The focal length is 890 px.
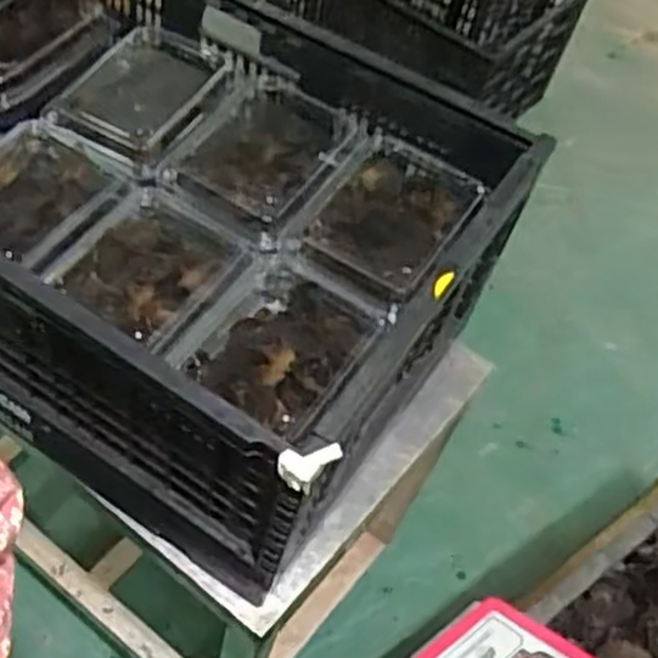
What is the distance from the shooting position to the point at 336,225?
78.6 centimetres

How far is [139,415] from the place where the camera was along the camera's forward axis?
672 mm

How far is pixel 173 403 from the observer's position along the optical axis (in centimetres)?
60.0

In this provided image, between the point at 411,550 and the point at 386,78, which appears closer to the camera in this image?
the point at 386,78

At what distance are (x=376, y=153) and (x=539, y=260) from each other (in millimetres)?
1024

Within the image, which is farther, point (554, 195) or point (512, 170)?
point (554, 195)

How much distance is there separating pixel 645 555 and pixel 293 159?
1.473 feet

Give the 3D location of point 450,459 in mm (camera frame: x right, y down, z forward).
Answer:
(202, 223, 1534)

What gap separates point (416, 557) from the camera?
139.8 centimetres

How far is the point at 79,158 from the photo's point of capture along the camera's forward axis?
0.80m

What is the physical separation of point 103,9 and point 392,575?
2.940ft

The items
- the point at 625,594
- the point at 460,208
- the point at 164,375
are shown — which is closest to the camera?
the point at 164,375

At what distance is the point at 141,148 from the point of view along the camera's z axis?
0.81 m

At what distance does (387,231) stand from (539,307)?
1020 mm

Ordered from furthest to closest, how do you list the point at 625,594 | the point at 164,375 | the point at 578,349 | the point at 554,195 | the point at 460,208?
the point at 554,195 → the point at 578,349 → the point at 460,208 → the point at 625,594 → the point at 164,375

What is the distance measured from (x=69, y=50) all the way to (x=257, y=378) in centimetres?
41.4

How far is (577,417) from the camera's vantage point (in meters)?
1.65

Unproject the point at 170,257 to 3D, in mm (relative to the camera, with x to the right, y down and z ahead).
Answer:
(-132, -59, 736)

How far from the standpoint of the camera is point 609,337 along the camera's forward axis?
1724 millimetres

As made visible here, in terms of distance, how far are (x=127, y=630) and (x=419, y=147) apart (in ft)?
2.41

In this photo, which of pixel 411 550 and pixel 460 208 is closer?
pixel 460 208

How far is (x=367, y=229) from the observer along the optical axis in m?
0.80

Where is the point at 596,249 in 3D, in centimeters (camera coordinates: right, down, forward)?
(51.7, -14.8, 187.9)
